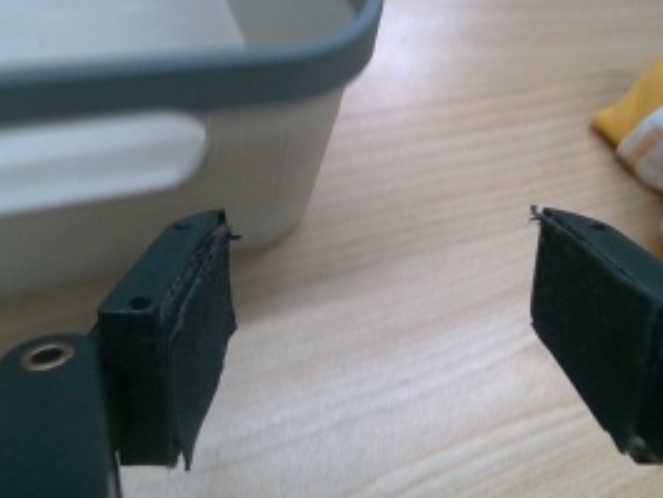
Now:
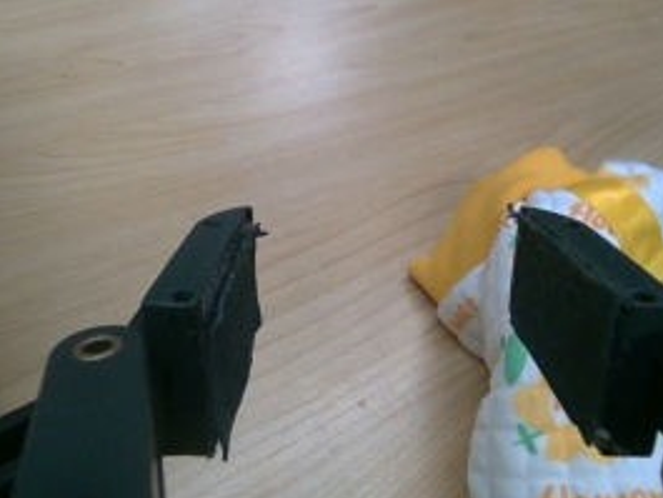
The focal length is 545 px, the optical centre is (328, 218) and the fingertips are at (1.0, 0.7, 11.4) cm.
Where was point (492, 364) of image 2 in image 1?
out of view
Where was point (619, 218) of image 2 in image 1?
out of view
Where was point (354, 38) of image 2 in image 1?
out of view
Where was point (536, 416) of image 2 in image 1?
out of view
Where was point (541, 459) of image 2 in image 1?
out of view
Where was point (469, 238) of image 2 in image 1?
[656, 88]
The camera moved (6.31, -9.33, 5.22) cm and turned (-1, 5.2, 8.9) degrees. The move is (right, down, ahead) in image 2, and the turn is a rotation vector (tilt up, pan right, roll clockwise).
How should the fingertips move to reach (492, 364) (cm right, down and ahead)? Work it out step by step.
In image 1: out of view, so can't triangulate
Estimated depth ≈ 17.3 cm
Right of the camera = (x - centre x) × depth / focal length = (492 - 328) × 17.3 / 545 = 5.2 cm
Down from the camera = (y - centre y) × depth / focal length = (364 - 218) × 17.3 / 545 = 4.6 cm
From the fingertips = (right, down, depth) - fingertips = (5.2, 4.6, 17.3) - (1.0, 0.7, 11.4) = (4.2, 3.9, 5.9) cm
Between the fingers? no
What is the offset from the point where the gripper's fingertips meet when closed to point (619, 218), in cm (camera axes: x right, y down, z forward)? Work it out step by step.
In image 1: out of view, so can't triangulate
Estimated depth ≈ 18.5 cm
Right of the camera = (x - centre x) × depth / focal length = (619 - 328) × 18.5 / 545 = 9.9 cm
Down from the camera = (y - centre y) × depth / focal length = (218 - 218) × 18.5 / 545 = 0.0 cm
From the fingertips = (right, down, depth) - fingertips = (9.9, 0.0, 18.5) - (1.0, 0.7, 11.4) = (8.9, -0.7, 7.1) cm
Between the fingers? no
